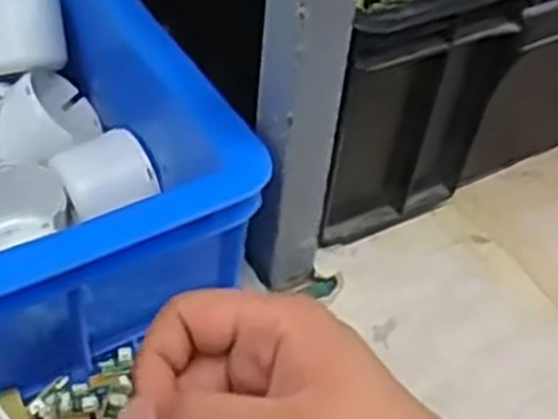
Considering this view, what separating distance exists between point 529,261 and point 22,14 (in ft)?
1.12

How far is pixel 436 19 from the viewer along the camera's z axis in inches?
17.33

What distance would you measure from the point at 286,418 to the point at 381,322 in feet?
0.68

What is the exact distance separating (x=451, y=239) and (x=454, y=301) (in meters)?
0.05

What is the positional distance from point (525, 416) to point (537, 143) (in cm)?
21.0

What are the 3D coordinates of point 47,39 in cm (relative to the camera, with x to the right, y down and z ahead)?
(-14.0, -10.3, 53.5)

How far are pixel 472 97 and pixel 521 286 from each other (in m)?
0.12

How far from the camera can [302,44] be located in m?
0.38

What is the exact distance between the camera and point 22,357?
0.45 m

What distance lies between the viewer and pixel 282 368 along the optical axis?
1.076 ft

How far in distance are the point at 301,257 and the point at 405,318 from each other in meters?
0.07

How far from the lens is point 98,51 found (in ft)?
1.75

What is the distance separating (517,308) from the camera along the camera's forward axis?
521mm

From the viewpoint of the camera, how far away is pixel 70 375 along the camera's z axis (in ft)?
1.47

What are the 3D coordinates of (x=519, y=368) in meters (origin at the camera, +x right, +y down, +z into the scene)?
(0.133, 0.087, 0.490)

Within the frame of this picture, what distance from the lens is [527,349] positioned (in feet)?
1.64

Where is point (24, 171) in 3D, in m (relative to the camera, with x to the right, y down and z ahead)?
(-0.145, -0.022, 0.510)

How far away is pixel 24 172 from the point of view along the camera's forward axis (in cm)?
51.0
